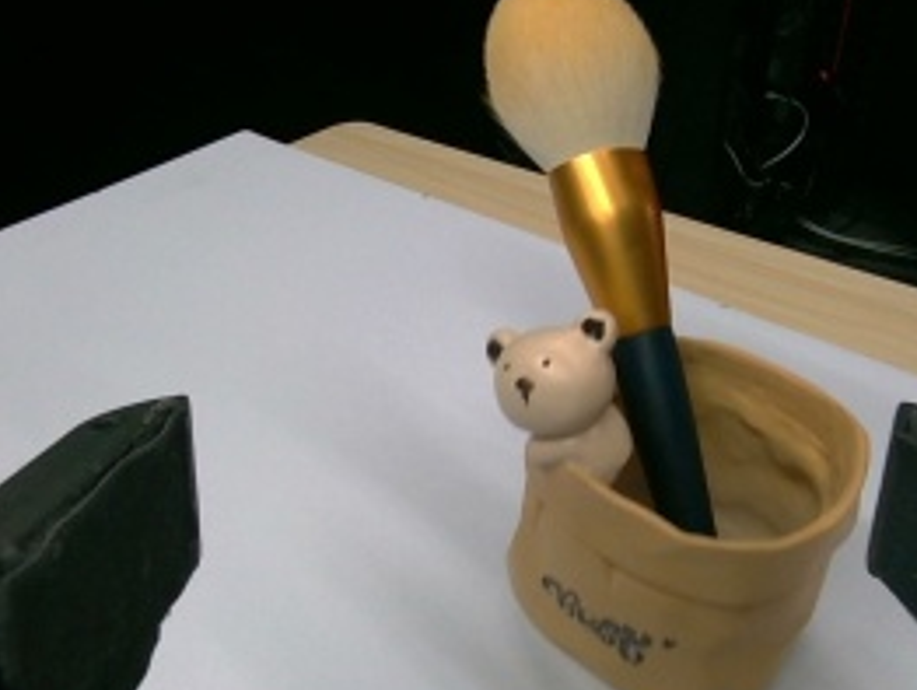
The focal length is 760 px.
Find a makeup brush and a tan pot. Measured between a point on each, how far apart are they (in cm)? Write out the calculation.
Makeup brush: pixel (568, 47), depth ~ 18.4 cm
Tan pot: pixel (677, 607), depth ~ 17.0 cm
Gap in the image plane ~ 13.3 cm
Depth gap = 18.4 - 17.0 = 1.4 cm
Total distance = sqrt(gap in the image plane**2 + depth gap**2) = sqrt(13.3**2 + 1.4**2) = 13.4 cm
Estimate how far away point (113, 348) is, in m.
0.369
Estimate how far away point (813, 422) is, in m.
0.190
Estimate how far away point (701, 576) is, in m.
0.161
